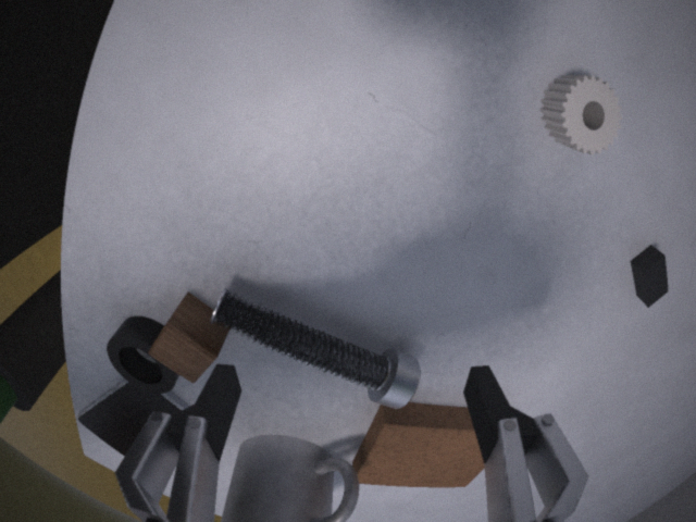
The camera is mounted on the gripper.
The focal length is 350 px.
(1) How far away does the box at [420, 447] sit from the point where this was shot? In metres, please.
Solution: Roughly 0.207 metres.
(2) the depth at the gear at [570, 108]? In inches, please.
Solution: Maybe 4.3 inches.
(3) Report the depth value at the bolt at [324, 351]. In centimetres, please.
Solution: Somewhere near 16.6 centimetres.
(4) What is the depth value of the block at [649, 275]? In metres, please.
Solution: I'd estimate 0.149 metres.
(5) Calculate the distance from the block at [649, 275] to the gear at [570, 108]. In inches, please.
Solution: I'd say 4.7 inches.
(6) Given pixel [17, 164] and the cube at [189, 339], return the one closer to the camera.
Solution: That would be the cube at [189, 339].
